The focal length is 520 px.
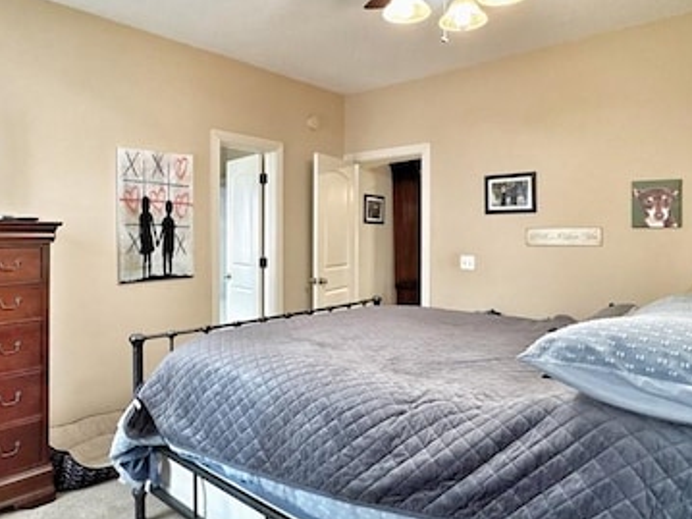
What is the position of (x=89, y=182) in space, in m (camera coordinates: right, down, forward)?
(-1.63, -0.49, 3.05)

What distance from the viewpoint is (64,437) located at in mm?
2864

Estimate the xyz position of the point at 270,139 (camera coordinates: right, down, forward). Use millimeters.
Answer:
(-661, -1022, 4300)

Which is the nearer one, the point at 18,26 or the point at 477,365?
the point at 477,365

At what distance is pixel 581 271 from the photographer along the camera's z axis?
12.7ft

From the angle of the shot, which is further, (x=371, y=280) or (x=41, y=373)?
(x=371, y=280)

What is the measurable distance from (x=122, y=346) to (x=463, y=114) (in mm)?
3149

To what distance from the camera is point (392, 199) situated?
6.10 metres

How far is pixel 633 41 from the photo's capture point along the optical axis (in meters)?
3.62

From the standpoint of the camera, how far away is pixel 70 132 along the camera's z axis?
292 centimetres

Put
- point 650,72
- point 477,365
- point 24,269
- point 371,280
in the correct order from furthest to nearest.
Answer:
1. point 371,280
2. point 650,72
3. point 24,269
4. point 477,365

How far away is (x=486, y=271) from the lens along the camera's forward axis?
14.0 feet

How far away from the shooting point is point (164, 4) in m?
2.89

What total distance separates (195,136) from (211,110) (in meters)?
0.25

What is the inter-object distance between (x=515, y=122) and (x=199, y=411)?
3.26 metres

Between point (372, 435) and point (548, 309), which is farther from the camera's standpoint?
point (548, 309)

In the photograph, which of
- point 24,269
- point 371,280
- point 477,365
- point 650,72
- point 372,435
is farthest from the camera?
point 371,280

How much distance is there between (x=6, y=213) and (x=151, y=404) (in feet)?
4.98

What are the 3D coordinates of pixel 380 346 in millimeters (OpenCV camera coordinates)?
(122, 348, 2193)

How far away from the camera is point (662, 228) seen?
3603mm

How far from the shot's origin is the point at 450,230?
443cm

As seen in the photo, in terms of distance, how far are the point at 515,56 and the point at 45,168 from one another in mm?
3415

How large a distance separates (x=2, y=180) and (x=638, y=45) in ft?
13.1
